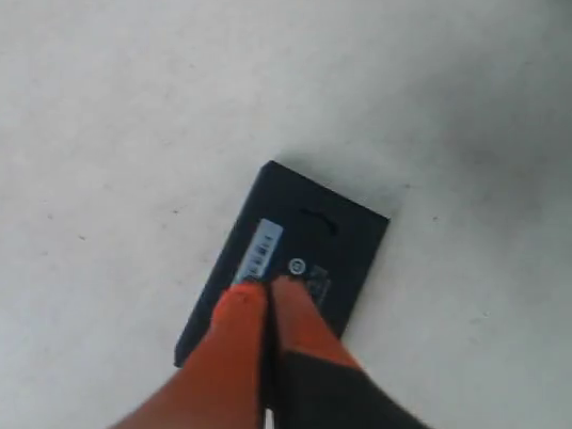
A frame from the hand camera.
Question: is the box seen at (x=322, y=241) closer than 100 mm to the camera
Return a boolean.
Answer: False

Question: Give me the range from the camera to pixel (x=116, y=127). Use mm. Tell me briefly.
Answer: 202 mm, roughly.

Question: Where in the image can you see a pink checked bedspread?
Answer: I can't tell, because I don't see any pink checked bedspread.

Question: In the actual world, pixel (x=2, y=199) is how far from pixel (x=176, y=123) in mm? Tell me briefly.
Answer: Estimated: 70 mm.

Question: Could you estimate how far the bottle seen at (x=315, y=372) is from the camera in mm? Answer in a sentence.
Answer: I'd need a view that shows the bottle, and this one doesn't.

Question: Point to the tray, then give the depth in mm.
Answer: The camera can't see the tray from here.

